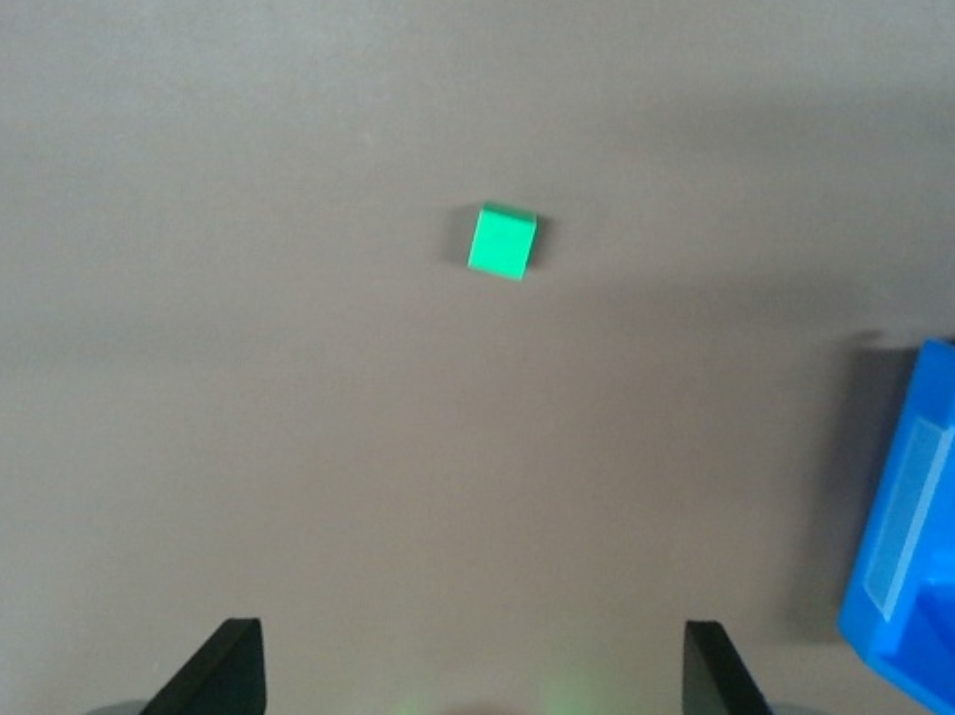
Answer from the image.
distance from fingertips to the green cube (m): 0.314
